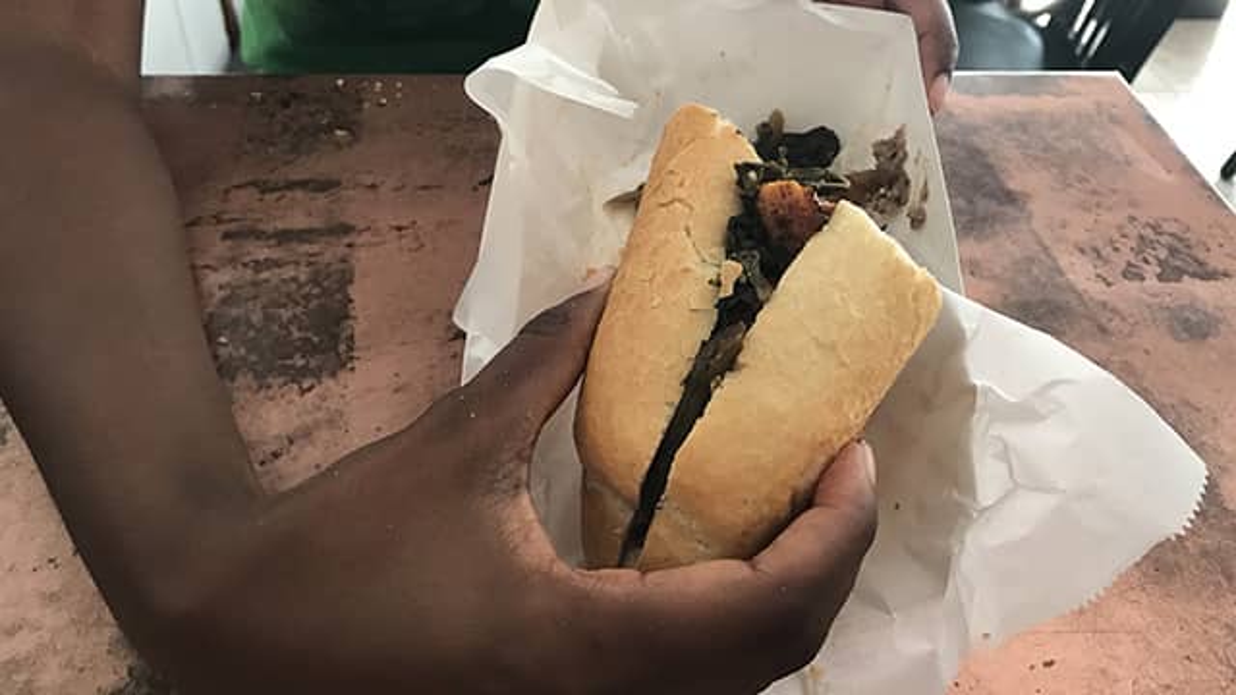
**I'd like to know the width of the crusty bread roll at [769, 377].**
~9.1 centimetres

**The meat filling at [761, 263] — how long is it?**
~16.1 centimetres

